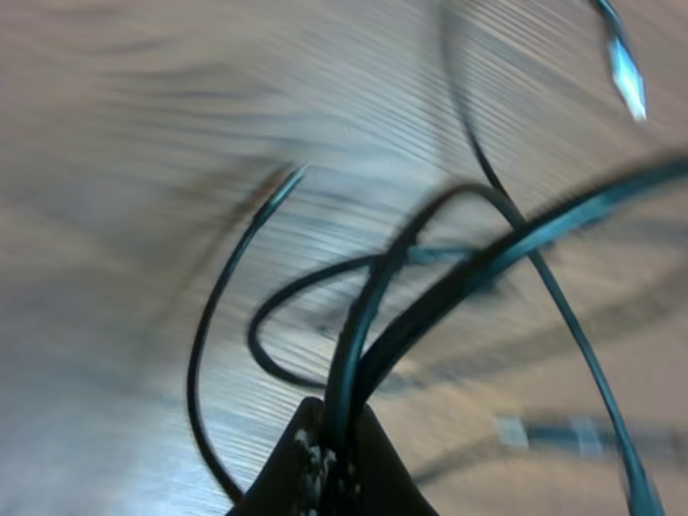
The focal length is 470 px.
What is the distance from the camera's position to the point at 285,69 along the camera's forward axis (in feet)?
0.881

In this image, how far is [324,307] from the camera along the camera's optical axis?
0.293 metres

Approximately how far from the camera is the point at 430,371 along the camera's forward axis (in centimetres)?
31.4

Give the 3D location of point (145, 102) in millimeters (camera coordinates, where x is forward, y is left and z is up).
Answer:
(256, 110, 86)

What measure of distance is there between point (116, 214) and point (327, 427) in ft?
0.740

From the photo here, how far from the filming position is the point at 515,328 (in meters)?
0.323

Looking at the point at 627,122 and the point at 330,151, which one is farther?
the point at 627,122

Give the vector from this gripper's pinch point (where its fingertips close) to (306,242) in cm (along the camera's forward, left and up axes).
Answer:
(19.0, 2.2, 4.3)

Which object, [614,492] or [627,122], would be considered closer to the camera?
[627,122]

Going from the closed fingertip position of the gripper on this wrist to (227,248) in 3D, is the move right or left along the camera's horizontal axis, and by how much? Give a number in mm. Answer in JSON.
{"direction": "left", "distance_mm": 68}

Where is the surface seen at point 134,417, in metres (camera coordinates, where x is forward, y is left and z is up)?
(0.278, 0.126, -0.096)

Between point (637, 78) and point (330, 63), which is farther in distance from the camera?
point (637, 78)

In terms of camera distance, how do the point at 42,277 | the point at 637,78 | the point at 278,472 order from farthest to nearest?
the point at 637,78 → the point at 42,277 → the point at 278,472

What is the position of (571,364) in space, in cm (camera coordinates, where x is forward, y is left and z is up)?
(33.6, -16.5, -7.8)

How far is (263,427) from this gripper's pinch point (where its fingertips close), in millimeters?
220

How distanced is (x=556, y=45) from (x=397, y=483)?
32.0 centimetres

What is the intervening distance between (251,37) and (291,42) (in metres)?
0.023

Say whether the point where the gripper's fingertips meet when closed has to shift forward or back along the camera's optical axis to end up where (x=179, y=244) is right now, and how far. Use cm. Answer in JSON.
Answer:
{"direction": "forward", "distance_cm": 17.5}

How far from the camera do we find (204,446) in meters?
0.290

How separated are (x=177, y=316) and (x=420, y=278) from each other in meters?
0.153

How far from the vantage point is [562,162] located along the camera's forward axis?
1.025 feet

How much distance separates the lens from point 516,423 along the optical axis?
1.096 ft

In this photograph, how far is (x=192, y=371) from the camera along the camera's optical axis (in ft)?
0.924

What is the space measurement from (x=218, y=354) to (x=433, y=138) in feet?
0.619

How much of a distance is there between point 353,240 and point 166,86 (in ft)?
0.451

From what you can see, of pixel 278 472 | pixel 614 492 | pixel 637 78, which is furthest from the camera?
pixel 614 492

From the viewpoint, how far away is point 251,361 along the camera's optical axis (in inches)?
11.34
